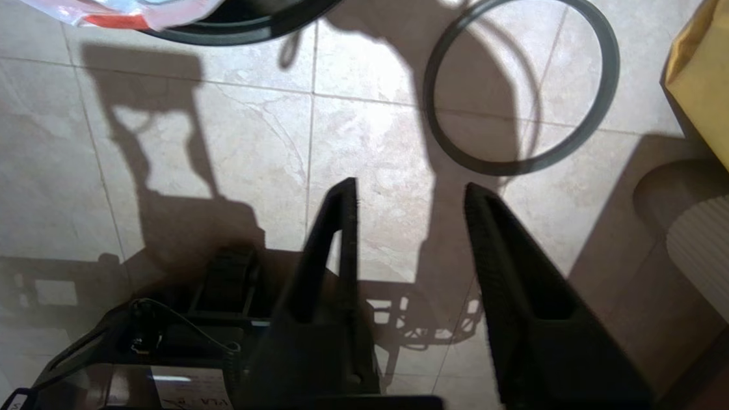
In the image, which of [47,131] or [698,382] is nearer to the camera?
[47,131]

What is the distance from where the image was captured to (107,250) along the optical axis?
2.347 feet

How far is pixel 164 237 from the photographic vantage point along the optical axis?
69.9 cm

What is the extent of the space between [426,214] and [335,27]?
0.310 meters

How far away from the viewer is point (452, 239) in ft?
2.294

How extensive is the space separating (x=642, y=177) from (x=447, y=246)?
320 millimetres

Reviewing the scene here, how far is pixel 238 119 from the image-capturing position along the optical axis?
1.915ft

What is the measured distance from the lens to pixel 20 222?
683 mm

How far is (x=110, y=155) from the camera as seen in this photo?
617 millimetres

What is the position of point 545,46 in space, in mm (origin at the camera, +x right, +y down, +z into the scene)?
(229, -200, 524)

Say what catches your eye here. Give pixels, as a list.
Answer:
- ring (605, 84)

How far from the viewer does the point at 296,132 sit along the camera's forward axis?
0.594 meters

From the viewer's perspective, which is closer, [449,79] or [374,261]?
[449,79]

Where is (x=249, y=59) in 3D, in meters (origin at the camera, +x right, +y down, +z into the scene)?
(-0.146, -0.184, 0.539)

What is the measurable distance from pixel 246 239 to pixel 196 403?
25.7cm

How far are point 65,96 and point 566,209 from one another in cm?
74.2

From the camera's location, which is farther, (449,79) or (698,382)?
(698,382)

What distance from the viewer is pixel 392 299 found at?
30.68 inches
